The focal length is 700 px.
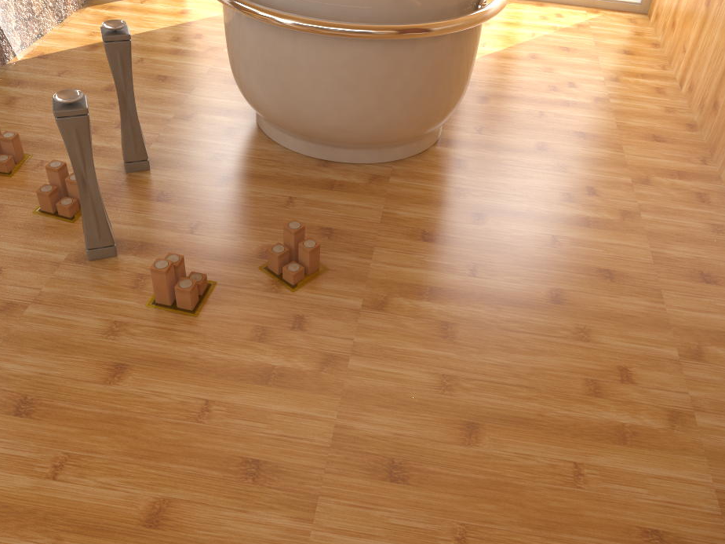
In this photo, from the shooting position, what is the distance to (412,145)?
2427 mm

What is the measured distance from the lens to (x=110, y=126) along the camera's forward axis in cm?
247

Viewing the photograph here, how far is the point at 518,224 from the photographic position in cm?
220

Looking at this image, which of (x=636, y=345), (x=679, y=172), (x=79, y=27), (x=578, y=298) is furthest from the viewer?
(x=79, y=27)

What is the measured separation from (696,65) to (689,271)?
1.27 meters

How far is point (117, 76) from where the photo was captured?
81.0 inches

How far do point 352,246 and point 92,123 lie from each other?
113 cm

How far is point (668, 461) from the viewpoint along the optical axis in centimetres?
156

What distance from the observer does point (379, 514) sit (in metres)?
1.41

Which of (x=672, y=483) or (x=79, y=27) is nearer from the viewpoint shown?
(x=672, y=483)

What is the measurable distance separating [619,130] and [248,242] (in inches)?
61.9

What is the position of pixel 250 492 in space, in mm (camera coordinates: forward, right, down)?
(1427, -228, 450)

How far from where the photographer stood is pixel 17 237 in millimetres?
1978

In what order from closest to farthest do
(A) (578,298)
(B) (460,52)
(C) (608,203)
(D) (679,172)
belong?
(A) (578,298) < (B) (460,52) < (C) (608,203) < (D) (679,172)

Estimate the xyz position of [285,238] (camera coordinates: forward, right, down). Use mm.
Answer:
(1931, -215, -94)

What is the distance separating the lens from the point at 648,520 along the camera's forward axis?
1.45 metres

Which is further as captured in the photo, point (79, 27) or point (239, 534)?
point (79, 27)

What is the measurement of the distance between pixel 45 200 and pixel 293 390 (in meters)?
1.00

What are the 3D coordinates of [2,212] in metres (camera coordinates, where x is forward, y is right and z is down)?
(2.06, -1.07, -0.18)

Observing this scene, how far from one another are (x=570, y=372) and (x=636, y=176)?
3.42 ft

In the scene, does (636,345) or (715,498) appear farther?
(636,345)

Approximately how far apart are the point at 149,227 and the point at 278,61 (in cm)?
62

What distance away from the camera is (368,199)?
2240mm
